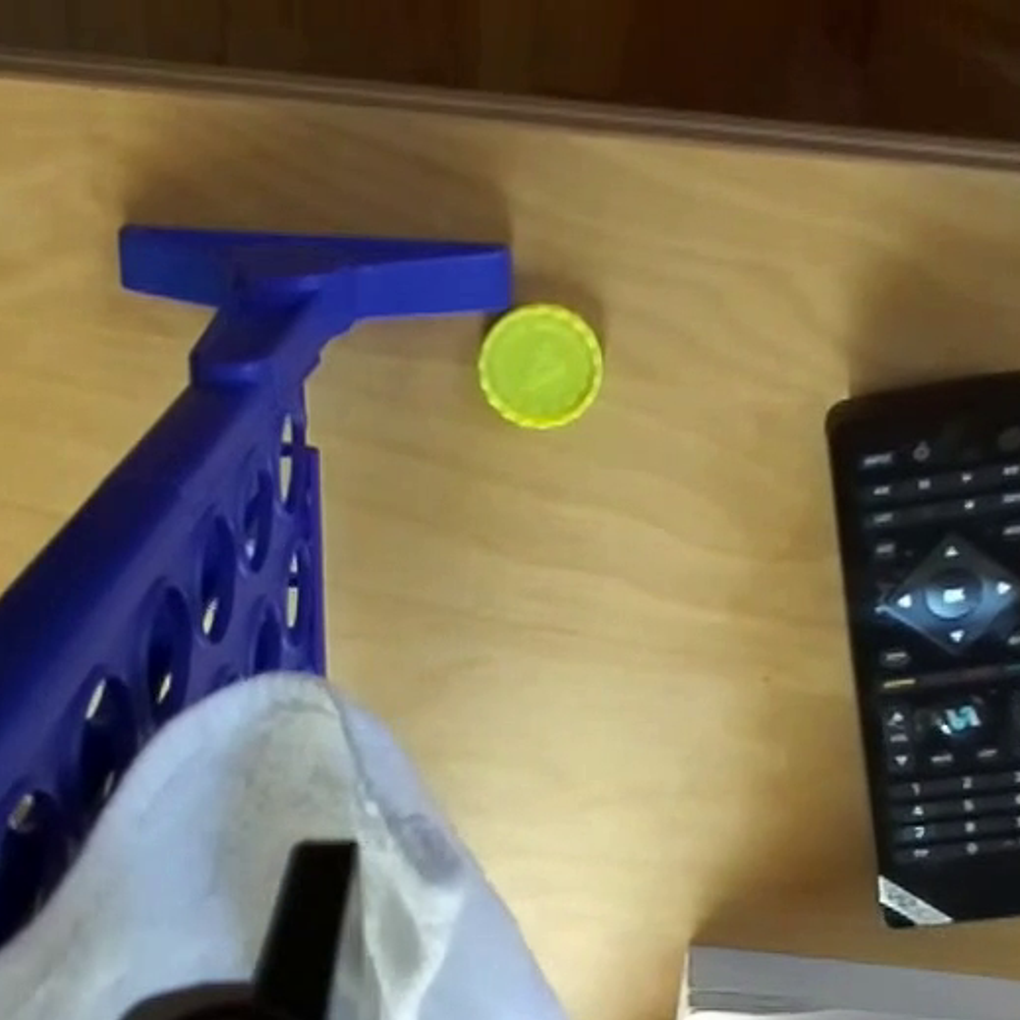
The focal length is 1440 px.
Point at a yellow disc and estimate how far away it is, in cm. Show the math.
Position in the image: (541, 360)
Endpoints: (478, 367), (602, 367)
Span in the image = 602 - 478 = 124 px
Real span ≈ 3.2 cm
Distance = focal length · real span / span in the image = 1440 · 3.2 / 124 = 37.2 cm
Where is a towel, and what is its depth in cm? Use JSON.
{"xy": [270, 773], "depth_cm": 19.9}
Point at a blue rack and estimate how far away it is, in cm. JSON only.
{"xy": [166, 606], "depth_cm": 24.5}
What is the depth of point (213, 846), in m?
0.20
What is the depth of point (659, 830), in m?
0.46
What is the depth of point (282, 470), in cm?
33.5
